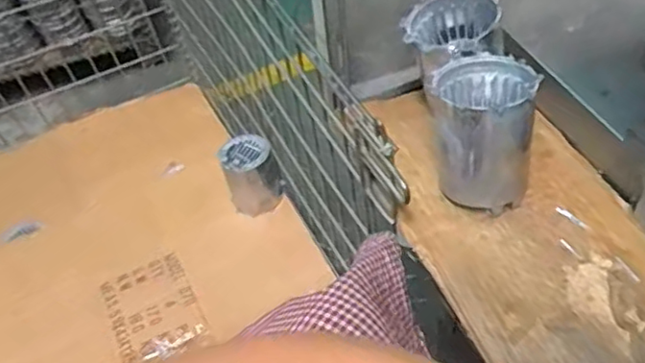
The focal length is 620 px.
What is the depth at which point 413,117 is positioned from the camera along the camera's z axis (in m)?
0.703

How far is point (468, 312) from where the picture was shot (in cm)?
52.2

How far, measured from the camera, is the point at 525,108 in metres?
0.518

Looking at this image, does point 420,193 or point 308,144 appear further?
point 308,144

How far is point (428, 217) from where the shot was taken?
1.951ft

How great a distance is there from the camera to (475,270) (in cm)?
55.3

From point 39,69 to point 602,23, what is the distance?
1.666 metres

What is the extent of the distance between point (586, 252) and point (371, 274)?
0.207m

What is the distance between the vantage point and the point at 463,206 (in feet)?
1.968

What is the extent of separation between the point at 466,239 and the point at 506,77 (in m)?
0.158

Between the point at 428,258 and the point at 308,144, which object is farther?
the point at 308,144

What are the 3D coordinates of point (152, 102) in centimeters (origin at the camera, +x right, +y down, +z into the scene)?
(-39.2, -18.2, 151.4)

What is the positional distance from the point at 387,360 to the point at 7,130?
1.976m

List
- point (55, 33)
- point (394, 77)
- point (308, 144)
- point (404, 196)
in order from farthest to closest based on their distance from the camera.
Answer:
point (55, 33), point (308, 144), point (394, 77), point (404, 196)

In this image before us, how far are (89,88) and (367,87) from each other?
1.552 m

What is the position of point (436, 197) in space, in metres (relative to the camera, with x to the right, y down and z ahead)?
(0.114, 0.016, 0.610)

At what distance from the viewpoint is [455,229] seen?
0.586m

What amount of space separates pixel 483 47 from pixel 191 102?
1027mm

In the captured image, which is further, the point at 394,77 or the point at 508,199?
the point at 394,77

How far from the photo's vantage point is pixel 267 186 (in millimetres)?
1096

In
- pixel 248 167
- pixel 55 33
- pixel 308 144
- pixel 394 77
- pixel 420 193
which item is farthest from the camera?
pixel 55 33

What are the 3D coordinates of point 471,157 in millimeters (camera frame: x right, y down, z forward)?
(136, -22, 552)

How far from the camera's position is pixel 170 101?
1.504 metres
